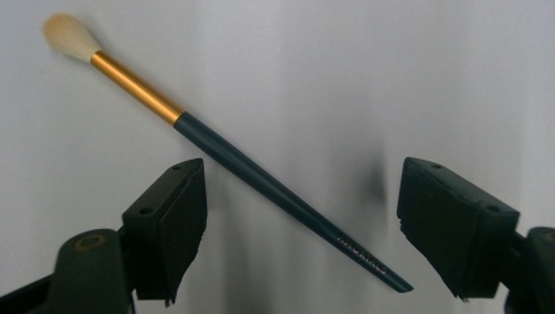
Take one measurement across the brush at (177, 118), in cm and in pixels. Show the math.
Actual size ≈ 16.5 cm
Edges: (47, 21), (408, 291)
Size in pixels = √((408 - 47)² + (291 - 21)²) = 451 px
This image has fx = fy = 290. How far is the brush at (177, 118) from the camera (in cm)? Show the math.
Depth = focal length × actual size / size in pixels = 290 × 16.5 / 451 = 10.6 cm
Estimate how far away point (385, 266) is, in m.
0.112
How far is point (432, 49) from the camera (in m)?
0.108
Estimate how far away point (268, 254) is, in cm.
11.2
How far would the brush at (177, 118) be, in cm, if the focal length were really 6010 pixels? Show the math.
Depth = focal length × actual size / size in pixels = 6010 × 16.5 / 451 = 219.9 cm
